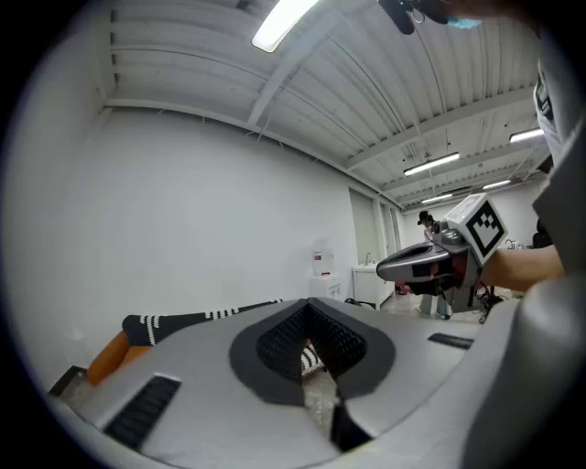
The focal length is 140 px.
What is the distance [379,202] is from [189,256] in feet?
14.59

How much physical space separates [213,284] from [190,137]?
1568 millimetres

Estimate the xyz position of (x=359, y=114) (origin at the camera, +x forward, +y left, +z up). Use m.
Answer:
(1.366, -0.795, 1.521)

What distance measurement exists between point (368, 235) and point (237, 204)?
3.00 m

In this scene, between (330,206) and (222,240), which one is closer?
(222,240)

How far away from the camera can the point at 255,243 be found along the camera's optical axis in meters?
1.40

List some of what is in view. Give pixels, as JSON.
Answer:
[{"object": "sofa", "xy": [175, 323]}]

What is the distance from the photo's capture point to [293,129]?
1.66 metres

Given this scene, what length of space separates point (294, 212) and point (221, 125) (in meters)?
1.46

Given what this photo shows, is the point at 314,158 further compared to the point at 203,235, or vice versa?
the point at 314,158

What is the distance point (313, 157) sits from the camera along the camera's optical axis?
2.21 m

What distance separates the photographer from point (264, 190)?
5.108 feet

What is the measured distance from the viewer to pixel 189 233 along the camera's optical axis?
3.432 ft

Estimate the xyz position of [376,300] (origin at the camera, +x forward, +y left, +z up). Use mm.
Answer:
(1912, -1276, -1119)

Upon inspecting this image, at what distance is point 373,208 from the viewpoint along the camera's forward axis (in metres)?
3.66

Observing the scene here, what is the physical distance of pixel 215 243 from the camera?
1.17m

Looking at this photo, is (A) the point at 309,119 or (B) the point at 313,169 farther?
(B) the point at 313,169

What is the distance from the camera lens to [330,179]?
92.98 inches
